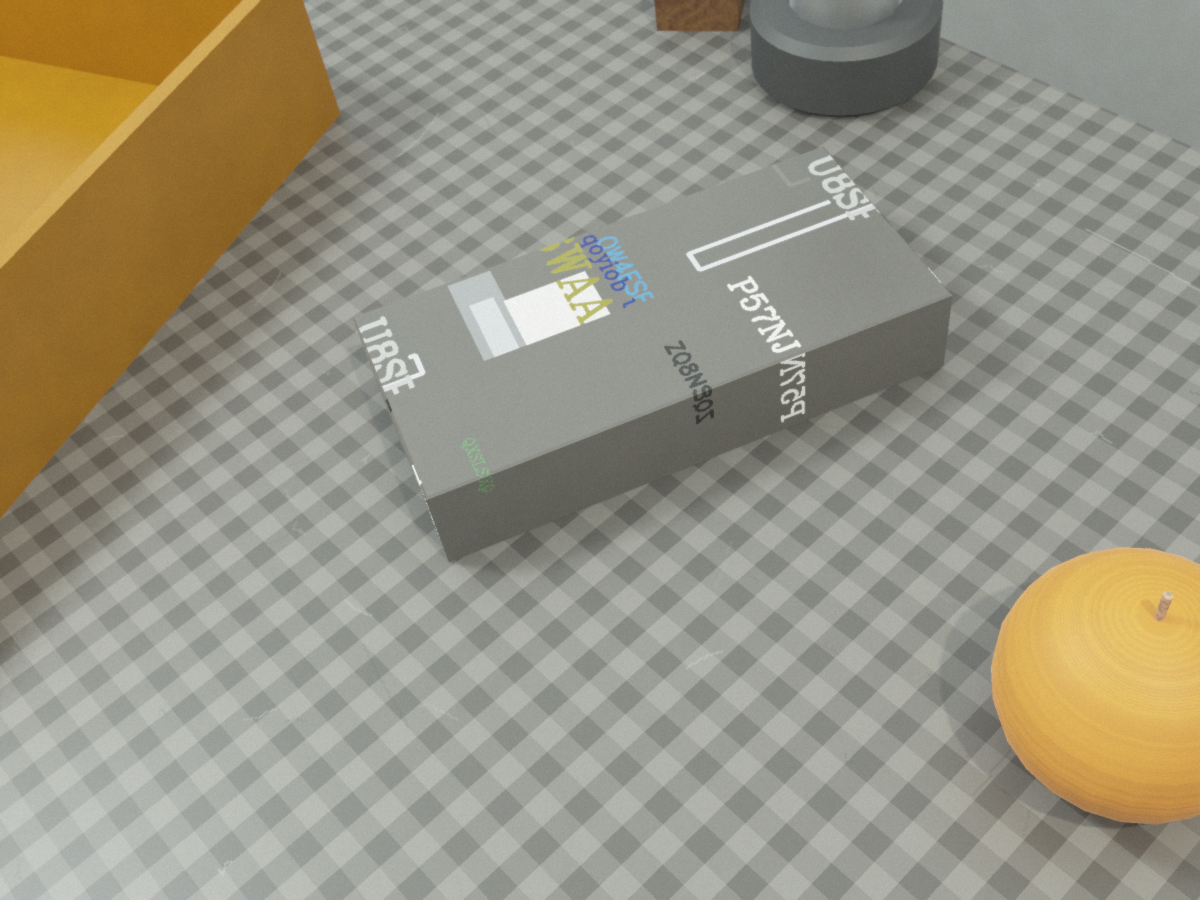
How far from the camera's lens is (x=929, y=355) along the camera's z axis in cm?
46.2

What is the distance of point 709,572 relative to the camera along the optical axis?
0.427 m

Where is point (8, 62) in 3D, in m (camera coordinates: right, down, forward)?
(-0.301, -0.197, 0.667)

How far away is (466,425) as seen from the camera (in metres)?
0.430

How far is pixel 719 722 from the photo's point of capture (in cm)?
39.3

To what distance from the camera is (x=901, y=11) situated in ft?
1.800

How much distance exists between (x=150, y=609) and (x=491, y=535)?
0.390 feet

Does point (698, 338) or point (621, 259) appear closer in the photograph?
point (698, 338)

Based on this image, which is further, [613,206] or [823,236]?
[613,206]

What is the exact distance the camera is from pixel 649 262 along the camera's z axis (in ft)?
1.538

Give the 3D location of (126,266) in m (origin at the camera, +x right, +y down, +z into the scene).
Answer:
(-0.183, -0.071, 0.506)

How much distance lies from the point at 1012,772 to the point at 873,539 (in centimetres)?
8.8

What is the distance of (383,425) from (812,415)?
157mm

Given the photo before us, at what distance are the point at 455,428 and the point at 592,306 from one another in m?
0.068

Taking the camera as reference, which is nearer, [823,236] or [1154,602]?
[1154,602]

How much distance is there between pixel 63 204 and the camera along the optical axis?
469mm

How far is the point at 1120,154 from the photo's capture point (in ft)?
1.736

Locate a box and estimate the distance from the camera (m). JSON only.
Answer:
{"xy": [649, 347], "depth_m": 0.443}
